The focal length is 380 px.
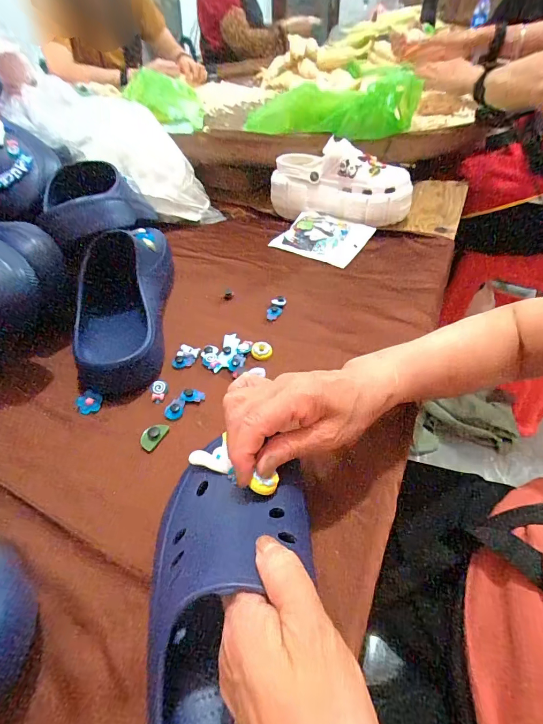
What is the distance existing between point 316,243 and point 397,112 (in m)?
0.35

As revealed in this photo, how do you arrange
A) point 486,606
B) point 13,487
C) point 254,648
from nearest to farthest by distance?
point 254,648 < point 486,606 < point 13,487

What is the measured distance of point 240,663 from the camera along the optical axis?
166 millimetres

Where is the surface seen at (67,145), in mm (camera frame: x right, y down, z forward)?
(-328, -349, 605)

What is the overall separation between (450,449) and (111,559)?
983 millimetres

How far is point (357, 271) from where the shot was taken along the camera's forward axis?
56.3cm

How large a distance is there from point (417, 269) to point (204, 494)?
0.45 metres

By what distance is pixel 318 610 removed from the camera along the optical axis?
0.570ft

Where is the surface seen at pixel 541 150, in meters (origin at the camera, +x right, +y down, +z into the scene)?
(0.503, -0.395, 0.700)

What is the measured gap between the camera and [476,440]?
3.428 feet

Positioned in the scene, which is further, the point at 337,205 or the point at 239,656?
the point at 337,205

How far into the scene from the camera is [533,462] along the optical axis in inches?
40.42

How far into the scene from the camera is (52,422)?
1.287 feet

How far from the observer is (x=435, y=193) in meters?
0.74

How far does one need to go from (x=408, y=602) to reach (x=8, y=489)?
38.2cm

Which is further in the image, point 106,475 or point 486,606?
point 106,475

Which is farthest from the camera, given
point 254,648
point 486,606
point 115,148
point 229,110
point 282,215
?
point 229,110

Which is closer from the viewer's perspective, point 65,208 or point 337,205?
point 65,208

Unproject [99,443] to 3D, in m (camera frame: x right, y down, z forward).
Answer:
(-0.171, 0.081, 0.374)

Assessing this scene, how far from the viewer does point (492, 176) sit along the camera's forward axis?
0.77m

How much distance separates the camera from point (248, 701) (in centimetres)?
15.8

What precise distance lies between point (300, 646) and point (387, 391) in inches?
6.97

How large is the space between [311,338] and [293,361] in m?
0.04
